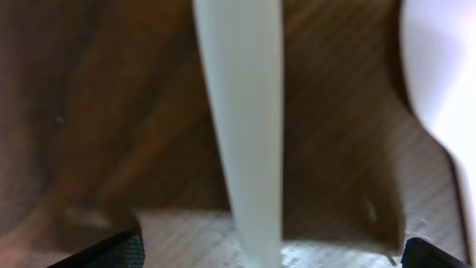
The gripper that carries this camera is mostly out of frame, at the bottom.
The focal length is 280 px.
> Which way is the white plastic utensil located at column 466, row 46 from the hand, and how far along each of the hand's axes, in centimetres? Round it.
The white plastic utensil located at column 466, row 46 is 5 cm right, 7 cm up and 1 cm forward.
